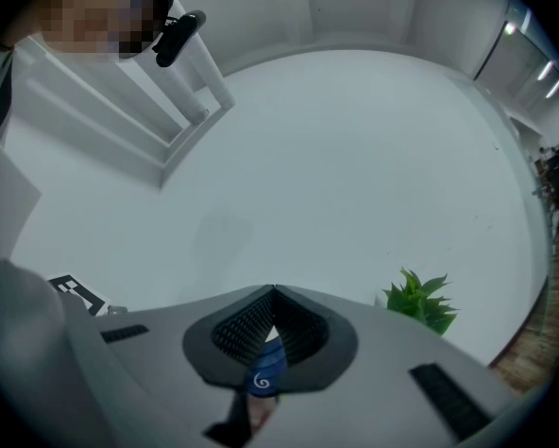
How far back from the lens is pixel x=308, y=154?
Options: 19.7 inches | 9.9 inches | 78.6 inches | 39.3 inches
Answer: 19.7 inches
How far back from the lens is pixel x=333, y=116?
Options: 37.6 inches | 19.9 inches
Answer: 19.9 inches
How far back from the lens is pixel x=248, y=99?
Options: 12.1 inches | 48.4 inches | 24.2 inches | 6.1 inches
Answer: 24.2 inches
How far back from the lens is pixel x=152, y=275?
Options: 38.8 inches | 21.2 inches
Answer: 21.2 inches
